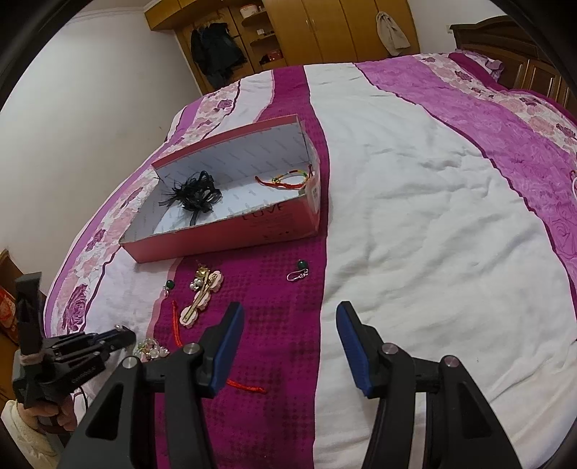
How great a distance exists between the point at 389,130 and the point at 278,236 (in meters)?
0.296

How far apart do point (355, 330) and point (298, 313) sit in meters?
0.081

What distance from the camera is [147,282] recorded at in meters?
0.244

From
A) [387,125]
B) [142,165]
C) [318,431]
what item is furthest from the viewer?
[142,165]

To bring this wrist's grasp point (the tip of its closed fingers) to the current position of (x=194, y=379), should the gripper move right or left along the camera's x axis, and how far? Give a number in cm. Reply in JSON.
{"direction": "left", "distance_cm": 3.4}

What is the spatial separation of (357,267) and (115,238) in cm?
47.5

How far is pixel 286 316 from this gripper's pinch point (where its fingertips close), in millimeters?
41

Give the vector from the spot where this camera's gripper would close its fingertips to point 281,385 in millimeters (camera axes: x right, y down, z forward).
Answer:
(-6, 57, 4)

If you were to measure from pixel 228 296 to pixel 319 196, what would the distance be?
13.6cm

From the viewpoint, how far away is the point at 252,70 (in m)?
2.232

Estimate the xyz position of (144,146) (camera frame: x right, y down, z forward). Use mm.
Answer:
(-1437, -1034, 1677)

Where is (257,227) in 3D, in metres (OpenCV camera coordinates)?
(-0.030, -0.022, 0.210)

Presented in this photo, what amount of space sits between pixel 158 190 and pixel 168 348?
290 mm

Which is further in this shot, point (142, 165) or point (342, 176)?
point (142, 165)

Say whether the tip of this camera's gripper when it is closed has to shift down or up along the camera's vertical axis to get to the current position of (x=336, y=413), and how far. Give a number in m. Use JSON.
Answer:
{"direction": "down", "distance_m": 0.067}

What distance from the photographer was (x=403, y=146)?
277 mm

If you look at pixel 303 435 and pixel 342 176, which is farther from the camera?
pixel 342 176

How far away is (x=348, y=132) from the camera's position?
0.358 meters

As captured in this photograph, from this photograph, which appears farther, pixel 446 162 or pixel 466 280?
pixel 446 162

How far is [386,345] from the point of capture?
0.249 feet

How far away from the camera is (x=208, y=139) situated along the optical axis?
28.9 cm

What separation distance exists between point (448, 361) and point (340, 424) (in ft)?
0.279

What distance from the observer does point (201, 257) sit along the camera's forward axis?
243 millimetres

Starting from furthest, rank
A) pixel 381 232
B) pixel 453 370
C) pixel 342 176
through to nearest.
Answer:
pixel 342 176
pixel 381 232
pixel 453 370

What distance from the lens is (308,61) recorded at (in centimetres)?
176.9

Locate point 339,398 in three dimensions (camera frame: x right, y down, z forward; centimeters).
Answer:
(3.3, 9.5, 11.7)

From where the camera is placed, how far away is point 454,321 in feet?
0.391
